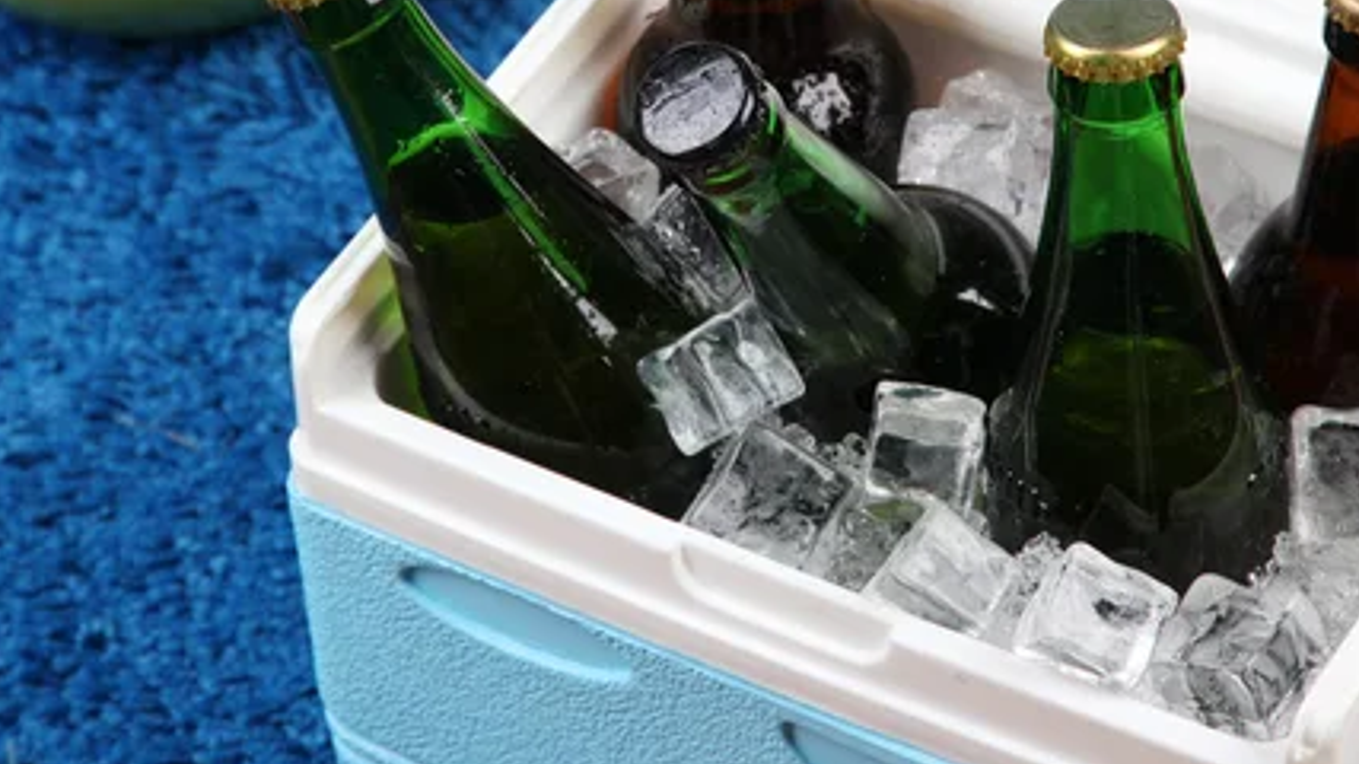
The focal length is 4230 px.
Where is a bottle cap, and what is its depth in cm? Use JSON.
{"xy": [1112, 33], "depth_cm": 88.5}
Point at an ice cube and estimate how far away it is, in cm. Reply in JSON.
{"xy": [1239, 654], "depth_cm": 92.9}
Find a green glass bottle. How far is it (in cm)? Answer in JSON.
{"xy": [488, 233], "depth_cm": 98.8}
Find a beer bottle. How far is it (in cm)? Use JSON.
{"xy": [1128, 329], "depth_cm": 95.0}
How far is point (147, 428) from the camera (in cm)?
130.6
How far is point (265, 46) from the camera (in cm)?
141.1
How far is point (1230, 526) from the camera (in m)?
0.98
